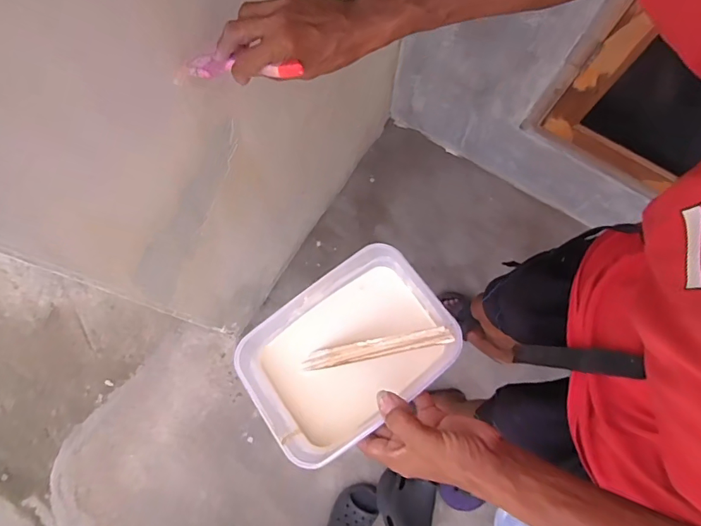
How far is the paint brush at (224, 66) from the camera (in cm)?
46.2
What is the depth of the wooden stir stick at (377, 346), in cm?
45.8
